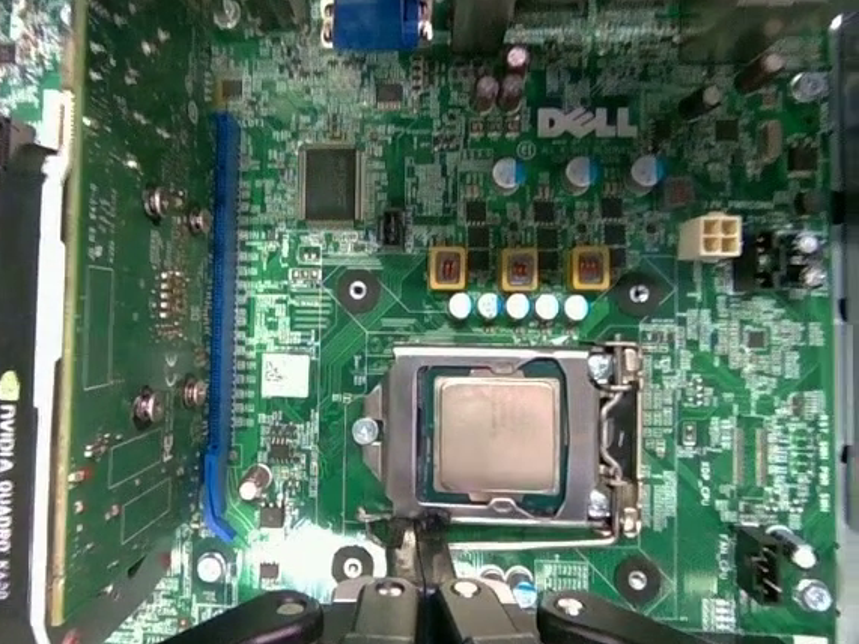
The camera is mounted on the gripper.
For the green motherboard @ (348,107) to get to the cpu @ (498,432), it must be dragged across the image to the right.
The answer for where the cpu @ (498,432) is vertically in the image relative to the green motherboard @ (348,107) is down.
